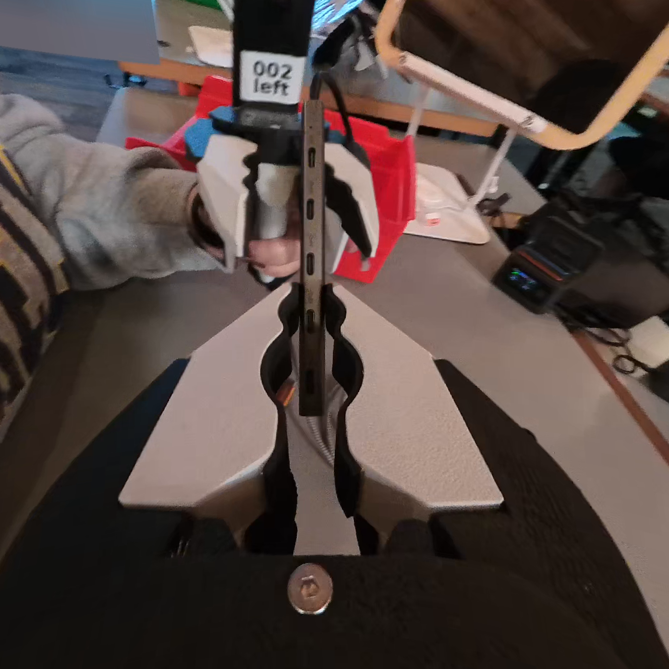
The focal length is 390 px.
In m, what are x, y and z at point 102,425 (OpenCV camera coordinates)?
(-0.168, 0.065, 0.274)

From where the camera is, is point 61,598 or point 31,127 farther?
point 31,127

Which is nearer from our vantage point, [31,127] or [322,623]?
[322,623]

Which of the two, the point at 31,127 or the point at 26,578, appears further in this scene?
the point at 31,127

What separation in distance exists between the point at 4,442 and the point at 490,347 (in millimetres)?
437

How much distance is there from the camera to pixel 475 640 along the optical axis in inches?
1.88

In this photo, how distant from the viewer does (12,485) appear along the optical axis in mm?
238

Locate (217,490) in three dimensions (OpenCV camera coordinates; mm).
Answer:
(-20, 26, 66)

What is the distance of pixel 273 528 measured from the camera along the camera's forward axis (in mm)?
263

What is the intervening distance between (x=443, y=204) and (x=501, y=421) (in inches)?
23.19

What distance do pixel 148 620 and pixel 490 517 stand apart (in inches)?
2.02

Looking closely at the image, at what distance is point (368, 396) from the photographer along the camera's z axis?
86 mm

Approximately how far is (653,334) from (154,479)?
64.8 cm

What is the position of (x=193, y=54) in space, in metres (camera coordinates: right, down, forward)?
(-0.250, -0.500, 0.656)

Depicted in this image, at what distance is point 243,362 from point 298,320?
39 millimetres

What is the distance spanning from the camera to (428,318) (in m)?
0.441

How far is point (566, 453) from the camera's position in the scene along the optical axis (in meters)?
0.369

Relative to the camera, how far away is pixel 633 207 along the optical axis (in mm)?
2243

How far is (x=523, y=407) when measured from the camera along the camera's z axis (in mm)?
392

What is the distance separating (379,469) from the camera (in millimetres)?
71

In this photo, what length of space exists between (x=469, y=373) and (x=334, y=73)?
0.702 metres
